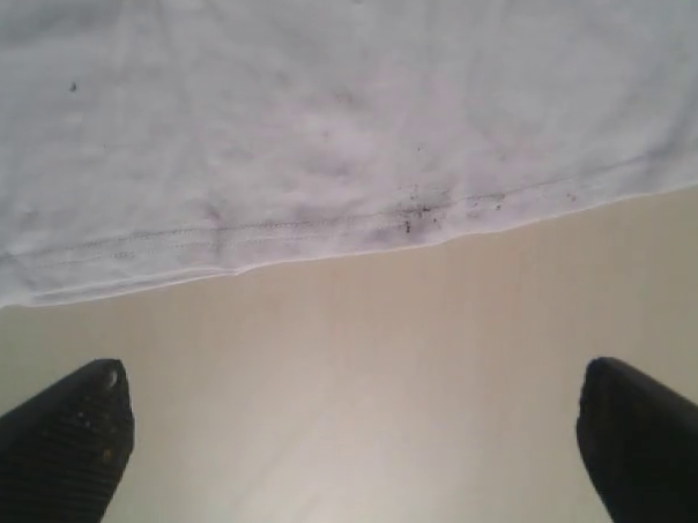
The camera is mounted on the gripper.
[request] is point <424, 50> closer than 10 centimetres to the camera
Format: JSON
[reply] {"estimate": false}
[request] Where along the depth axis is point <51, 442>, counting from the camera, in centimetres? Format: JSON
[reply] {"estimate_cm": 9.2}
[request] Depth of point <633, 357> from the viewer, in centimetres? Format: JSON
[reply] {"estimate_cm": 35.3}
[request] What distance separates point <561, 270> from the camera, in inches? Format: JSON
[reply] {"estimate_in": 12.5}
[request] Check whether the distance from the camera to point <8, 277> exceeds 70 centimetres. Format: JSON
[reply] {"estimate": false}
